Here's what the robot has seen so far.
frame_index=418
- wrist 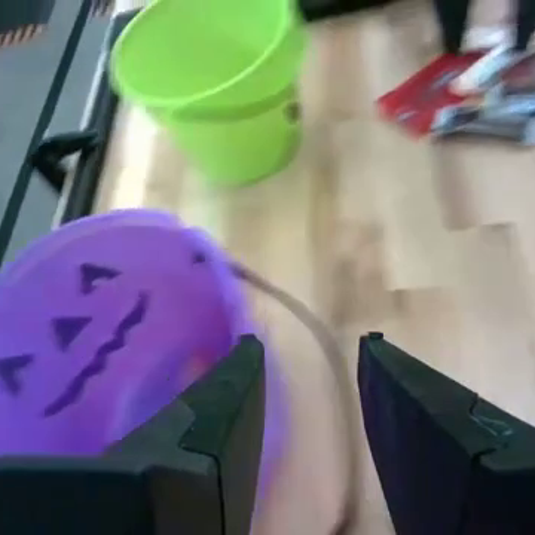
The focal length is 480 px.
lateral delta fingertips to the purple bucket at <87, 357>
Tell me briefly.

0.138m to the left, roughly.

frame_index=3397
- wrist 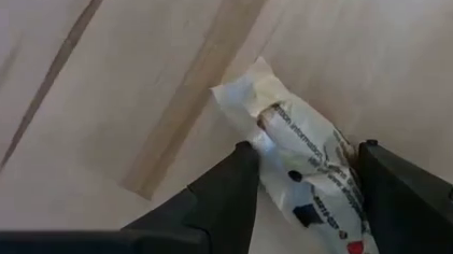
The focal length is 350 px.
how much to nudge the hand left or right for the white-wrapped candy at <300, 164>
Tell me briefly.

About 0.004m to the left, I think.

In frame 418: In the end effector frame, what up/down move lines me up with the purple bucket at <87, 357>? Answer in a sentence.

I'd say 0.115m down.

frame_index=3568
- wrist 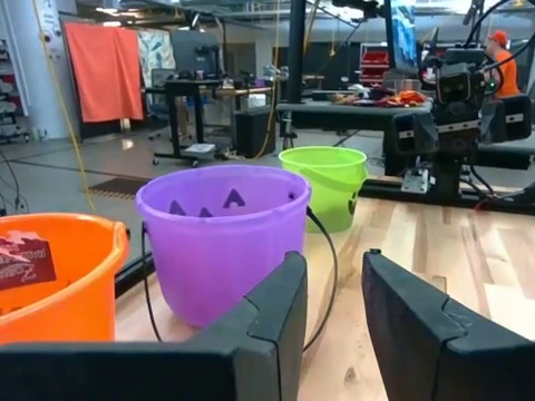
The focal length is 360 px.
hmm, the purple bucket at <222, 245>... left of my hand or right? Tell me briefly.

Looks like left.

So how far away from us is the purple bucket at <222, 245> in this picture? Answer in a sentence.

I'd estimate 0.294m.

